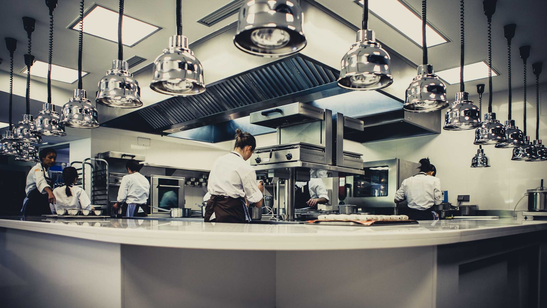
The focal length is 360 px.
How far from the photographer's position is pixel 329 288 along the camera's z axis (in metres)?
1.58

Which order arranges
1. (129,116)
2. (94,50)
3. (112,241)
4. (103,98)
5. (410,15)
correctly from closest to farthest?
(112,241) → (103,98) → (410,15) → (94,50) → (129,116)

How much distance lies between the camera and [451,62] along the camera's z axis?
4.32m

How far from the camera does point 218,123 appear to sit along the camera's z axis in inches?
210

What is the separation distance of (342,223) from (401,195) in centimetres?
351

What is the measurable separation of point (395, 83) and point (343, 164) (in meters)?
1.08

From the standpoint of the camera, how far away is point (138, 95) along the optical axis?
215 cm

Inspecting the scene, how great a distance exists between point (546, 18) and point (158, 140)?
581 cm

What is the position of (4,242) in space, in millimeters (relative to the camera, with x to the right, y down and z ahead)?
(-1884, 621, 2549)

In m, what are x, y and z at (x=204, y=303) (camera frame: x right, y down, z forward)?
(-0.28, 0.61, 1.49)

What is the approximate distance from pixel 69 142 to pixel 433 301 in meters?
6.80

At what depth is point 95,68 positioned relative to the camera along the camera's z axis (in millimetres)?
4523

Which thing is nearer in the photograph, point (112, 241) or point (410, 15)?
point (112, 241)

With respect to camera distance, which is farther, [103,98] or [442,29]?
[442,29]

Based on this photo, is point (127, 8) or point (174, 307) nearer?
point (174, 307)

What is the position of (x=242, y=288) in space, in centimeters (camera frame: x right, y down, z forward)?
(-14, 60, 161)

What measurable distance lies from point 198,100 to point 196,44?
641 mm

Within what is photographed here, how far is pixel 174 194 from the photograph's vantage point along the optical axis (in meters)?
6.85

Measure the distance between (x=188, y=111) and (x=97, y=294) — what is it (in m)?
3.29

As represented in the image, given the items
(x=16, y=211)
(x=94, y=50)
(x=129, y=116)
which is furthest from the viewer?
(x=16, y=211)

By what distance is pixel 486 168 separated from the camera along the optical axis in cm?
538

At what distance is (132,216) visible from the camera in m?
5.06

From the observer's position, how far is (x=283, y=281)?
1.72m
